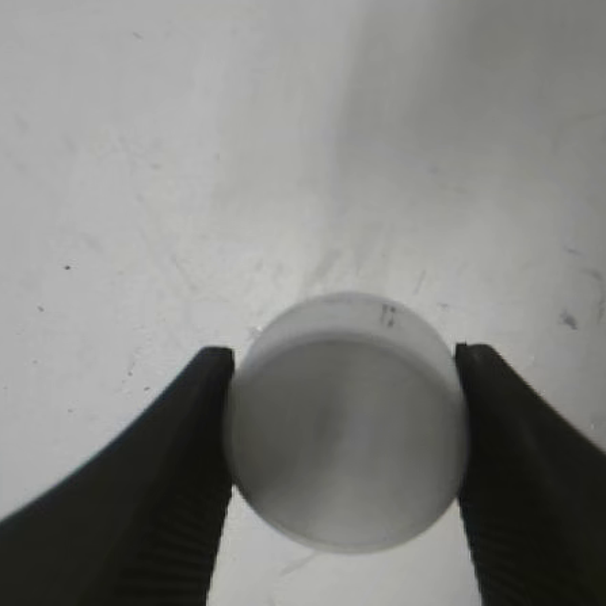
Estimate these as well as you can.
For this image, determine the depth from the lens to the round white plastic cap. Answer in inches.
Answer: 4.0 inches
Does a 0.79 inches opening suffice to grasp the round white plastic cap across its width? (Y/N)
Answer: N
